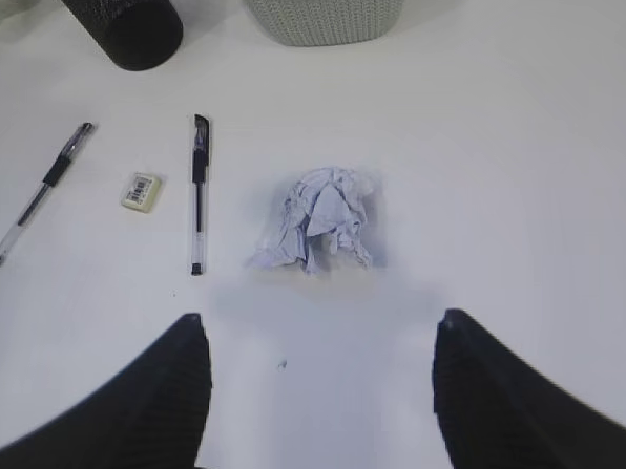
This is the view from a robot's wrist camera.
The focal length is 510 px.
point 76,238 depth (metres): 0.457
point 204,454 depth (metres): 0.382
point 429,401 depth (metres): 0.364
point 283,435 depth (metres): 0.376
